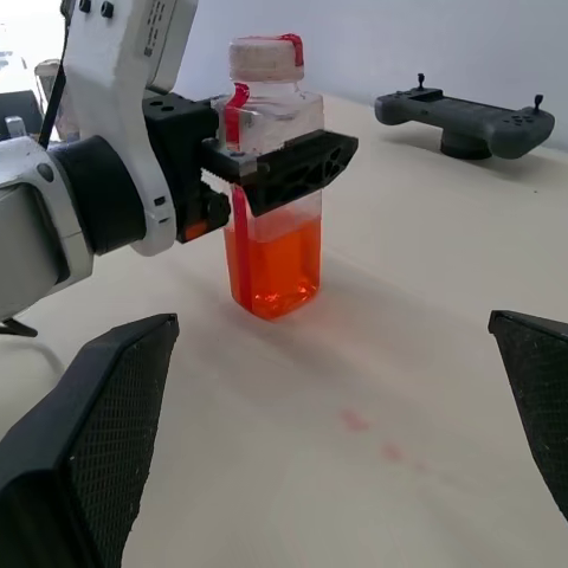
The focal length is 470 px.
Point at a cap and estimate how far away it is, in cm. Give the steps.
Pixel: (259, 58)
Edge pixels: (229, 59), (302, 57)
Apparent size = √((302 − 229)² + (59 − 57)²) = 73 px
Real size ≈ 3.9 cm
Distance from the camera = focal length × real size / apparent size = 470 × 3.9 / 73 = 25.1 cm
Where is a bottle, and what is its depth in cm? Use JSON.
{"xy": [275, 247], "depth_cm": 28.9}
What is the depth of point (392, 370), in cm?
26.0
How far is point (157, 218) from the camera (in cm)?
20.9
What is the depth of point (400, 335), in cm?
28.6
